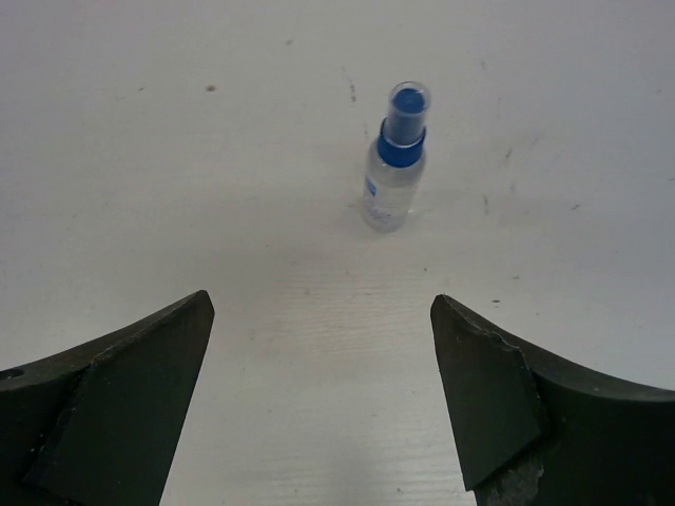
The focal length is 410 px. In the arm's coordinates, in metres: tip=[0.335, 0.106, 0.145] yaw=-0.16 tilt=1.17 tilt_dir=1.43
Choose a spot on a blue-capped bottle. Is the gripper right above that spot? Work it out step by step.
Blue-capped bottle: pixel (394, 168)
Spot straight below the gripper: (337, 339)
Offset right in the picture ≈ 0.033 m
Offset up in the picture ≈ 0.075 m
Picture right, in the arm's axes = (cos(yaw), sin(yaw)) = (cos(-0.16), sin(-0.16)) = (0.987, -0.159)
Picture up, in the arm's axes = (-sin(yaw), cos(yaw)) = (0.159, 0.987)
Move = offset right × picture right + offset up × picture up = 0.033 × (0.987, -0.159) + 0.075 × (0.159, 0.987) = (0.044, 0.069) m
New position = tip + move = (0.335, 0.106) + (0.044, 0.069) = (0.379, 0.175) m
Length of the move = √(0.044² + 0.069²) = 0.082 m
Lined up (within 0.02 m)? 0.082 ≥ 0.02, so no
